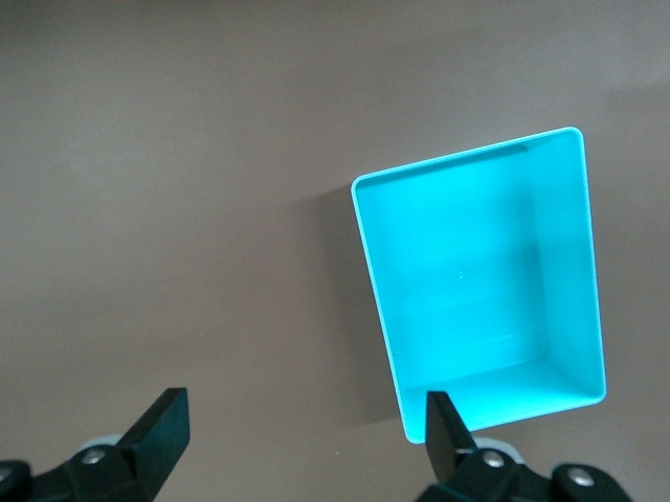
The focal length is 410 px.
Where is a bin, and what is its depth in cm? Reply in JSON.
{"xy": [471, 293], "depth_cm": 54.2}
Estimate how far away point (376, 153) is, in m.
0.50
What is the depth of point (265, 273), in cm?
52.9
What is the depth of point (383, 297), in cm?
54.0
